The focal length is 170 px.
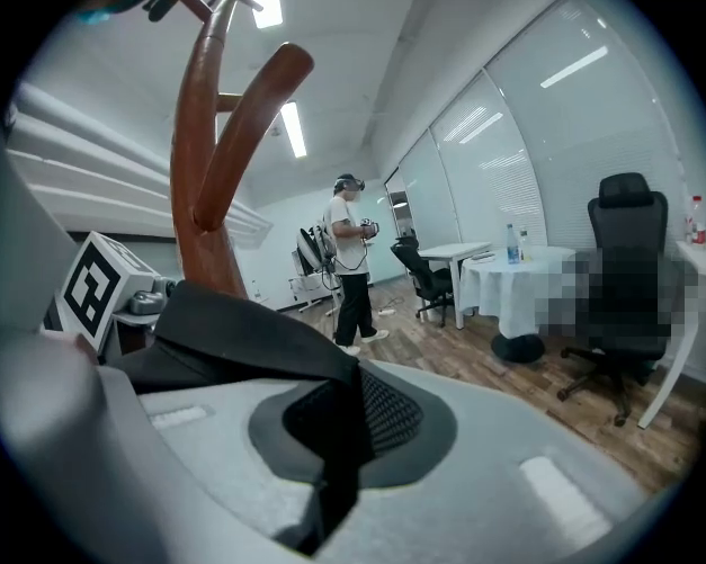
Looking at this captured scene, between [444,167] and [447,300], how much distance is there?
1.725m

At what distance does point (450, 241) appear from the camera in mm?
2177

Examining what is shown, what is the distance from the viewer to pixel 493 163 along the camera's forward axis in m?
1.140

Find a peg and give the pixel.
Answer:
(211, 162)

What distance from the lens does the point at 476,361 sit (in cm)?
106.7

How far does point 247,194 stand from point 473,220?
14.196 feet

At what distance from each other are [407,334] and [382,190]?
346.3 cm

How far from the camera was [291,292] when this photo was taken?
3.810 metres

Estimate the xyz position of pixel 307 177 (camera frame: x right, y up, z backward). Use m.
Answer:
(-1.051, 2.431, -3.496)

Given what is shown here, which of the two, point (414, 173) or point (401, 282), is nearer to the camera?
point (414, 173)

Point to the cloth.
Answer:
[233, 320]

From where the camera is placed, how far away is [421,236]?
2914 millimetres

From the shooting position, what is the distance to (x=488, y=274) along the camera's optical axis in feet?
2.634

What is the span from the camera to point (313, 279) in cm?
374.8

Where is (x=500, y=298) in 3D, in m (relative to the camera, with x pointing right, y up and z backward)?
(0.819, -0.099, -0.768)

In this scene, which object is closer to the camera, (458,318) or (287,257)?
(458,318)

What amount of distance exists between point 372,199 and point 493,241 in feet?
9.748

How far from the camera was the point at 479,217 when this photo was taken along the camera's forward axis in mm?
1578

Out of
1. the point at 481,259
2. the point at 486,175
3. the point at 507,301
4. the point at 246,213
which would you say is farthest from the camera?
the point at 246,213
